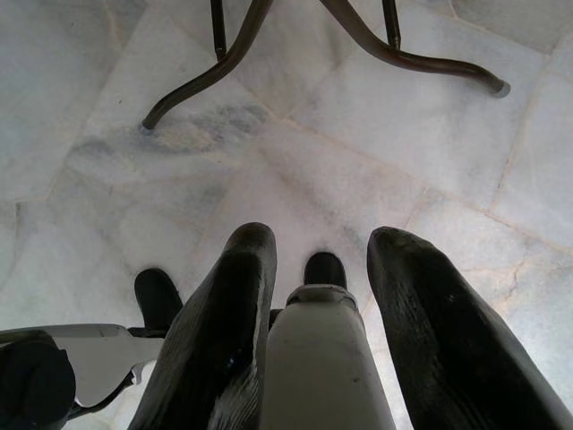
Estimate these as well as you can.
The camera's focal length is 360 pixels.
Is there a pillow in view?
No
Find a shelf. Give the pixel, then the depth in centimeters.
Not in this picture
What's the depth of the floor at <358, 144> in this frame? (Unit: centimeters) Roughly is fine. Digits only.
64
